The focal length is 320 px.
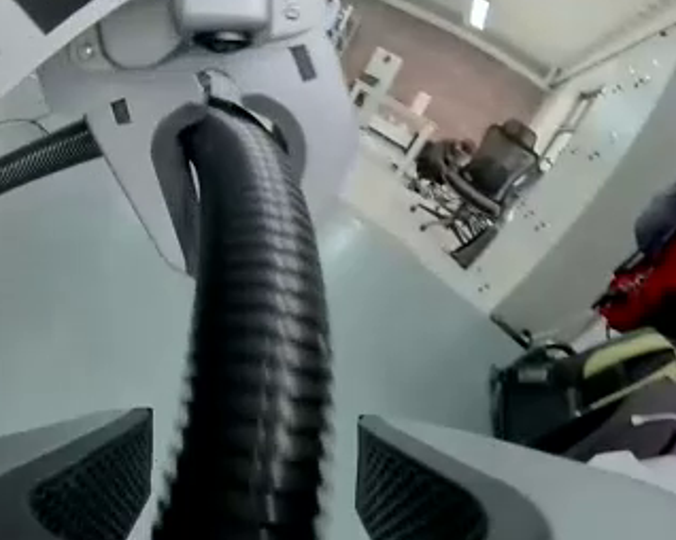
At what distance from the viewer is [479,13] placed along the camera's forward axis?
380.7cm

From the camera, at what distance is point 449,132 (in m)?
5.447

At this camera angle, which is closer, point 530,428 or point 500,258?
point 530,428

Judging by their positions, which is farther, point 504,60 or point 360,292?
point 504,60

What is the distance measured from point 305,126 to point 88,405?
40.5 centimetres

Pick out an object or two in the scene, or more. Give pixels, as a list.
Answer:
- hose (254, 432)

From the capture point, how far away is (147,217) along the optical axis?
130 millimetres

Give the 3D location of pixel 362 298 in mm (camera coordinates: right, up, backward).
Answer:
(63, -72, -833)

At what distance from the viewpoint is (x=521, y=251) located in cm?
171.0

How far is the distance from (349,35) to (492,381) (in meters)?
6.650

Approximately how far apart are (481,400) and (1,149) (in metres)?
1.322

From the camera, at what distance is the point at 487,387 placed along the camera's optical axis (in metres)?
0.848

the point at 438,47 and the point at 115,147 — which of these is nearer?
the point at 115,147

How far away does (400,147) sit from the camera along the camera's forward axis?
5548mm

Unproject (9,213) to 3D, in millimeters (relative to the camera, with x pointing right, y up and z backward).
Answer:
(-578, 103, -381)

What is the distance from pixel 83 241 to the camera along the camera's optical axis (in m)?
0.454

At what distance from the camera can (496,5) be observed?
11.945 ft

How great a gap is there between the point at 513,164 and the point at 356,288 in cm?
253.0
